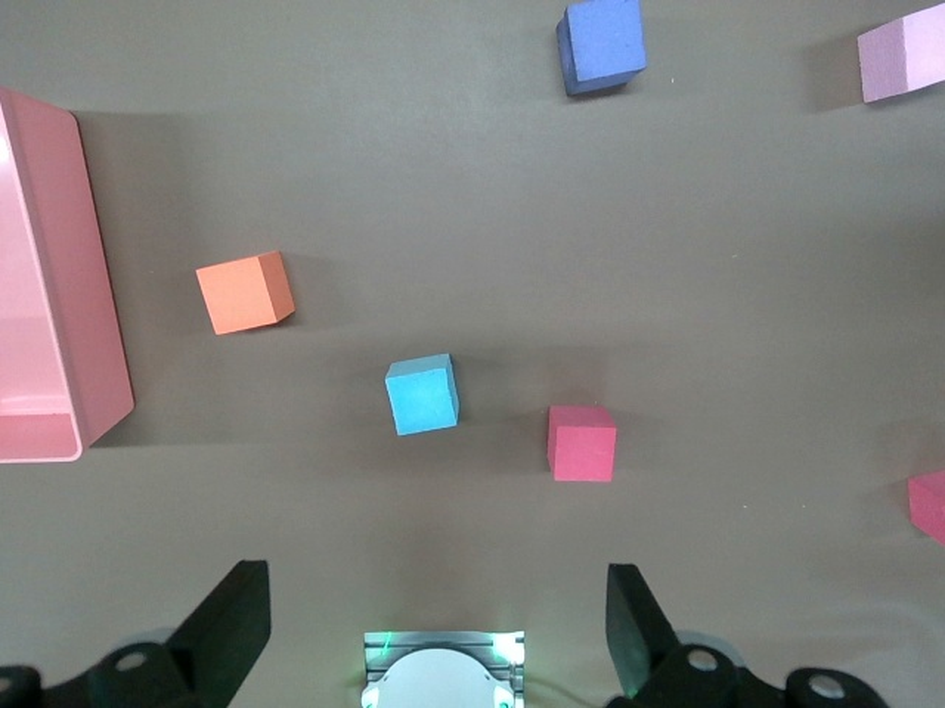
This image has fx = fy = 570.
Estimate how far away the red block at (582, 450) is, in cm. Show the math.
Actual size ≈ 7.7 cm
Edge pixels: (582, 406), (582, 480)
Size in the image = 480 - 406 = 74 px
Depth = focal length · actual size / size in the image = 570 · 7.7 / 74 = 59.3 cm
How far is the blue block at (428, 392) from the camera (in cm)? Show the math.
Actual size ≈ 6.3 cm
Edge pixels: (390, 400), (456, 388)
Size in the image = √((456 - 390)² + (400 - 388)²) = 67 px
Depth = focal length · actual size / size in the image = 570 · 6.3 / 67 = 53.6 cm
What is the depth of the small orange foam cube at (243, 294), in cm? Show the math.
Actual size ≈ 7.7 cm
Edge pixels: (206, 303), (288, 284)
Size in the image = √((288 - 206)² + (303 - 284)²) = 84 px
Depth = focal length · actual size / size in the image = 570 · 7.7 / 84 = 52.2 cm
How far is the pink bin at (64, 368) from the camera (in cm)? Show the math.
Actual size ≈ 31.8 cm
Edge pixels: (66, 112), (66, 459)
Size in the image = 459 - 112 = 347 px
Depth = focal length · actual size / size in the image = 570 · 31.8 / 347 = 52.2 cm
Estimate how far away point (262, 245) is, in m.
0.567
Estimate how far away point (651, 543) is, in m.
0.661
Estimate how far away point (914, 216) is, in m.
0.565
